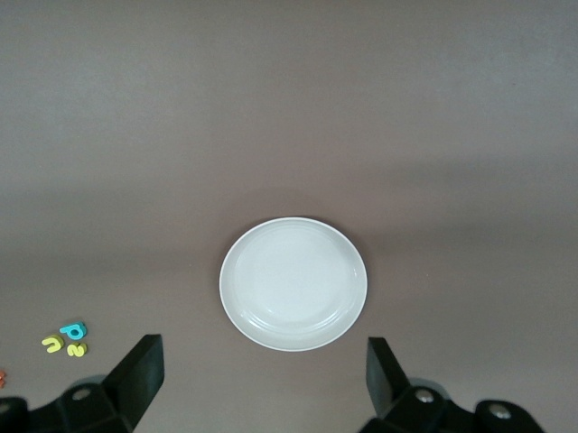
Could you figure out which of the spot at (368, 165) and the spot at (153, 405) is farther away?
The spot at (153, 405).
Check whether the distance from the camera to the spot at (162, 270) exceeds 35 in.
No.
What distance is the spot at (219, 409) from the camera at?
21.8 in.
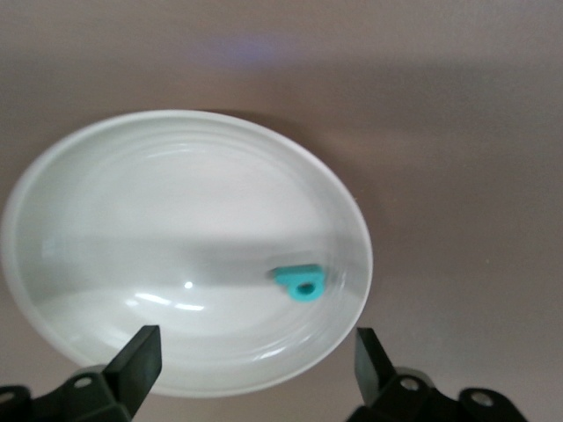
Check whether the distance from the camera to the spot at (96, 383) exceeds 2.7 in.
Yes.
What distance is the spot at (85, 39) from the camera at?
6.0 in.
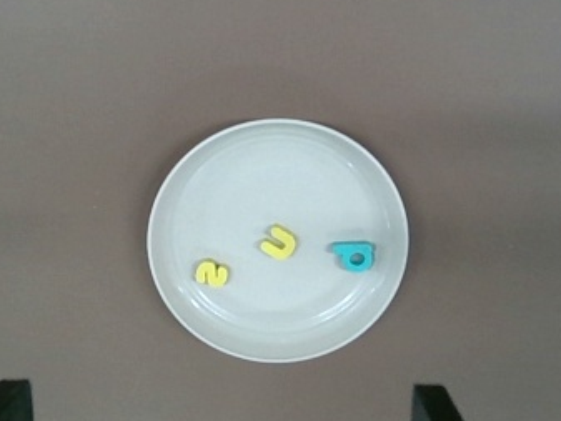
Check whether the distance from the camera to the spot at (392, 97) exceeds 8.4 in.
Yes.
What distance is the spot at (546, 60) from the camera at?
18.7 in.
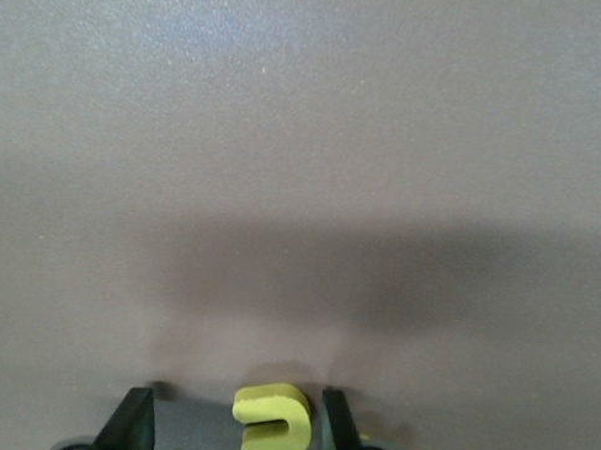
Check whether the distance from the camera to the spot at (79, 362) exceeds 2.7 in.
Yes.
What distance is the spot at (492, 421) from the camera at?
6.2 in.
